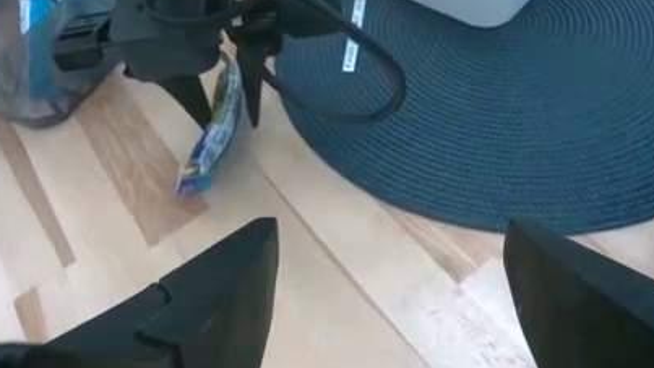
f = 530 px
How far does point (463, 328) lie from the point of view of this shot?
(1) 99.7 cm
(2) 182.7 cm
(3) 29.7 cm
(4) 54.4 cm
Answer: (3) 29.7 cm
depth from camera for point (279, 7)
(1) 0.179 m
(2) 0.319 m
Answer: (2) 0.319 m
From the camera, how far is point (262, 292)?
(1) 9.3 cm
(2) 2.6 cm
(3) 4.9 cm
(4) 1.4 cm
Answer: (1) 9.3 cm
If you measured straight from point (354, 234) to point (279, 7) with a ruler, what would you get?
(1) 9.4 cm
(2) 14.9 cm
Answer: (2) 14.9 cm
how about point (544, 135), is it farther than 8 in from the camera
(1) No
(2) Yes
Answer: (2) Yes
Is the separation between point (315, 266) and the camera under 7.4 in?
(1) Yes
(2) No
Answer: (2) No
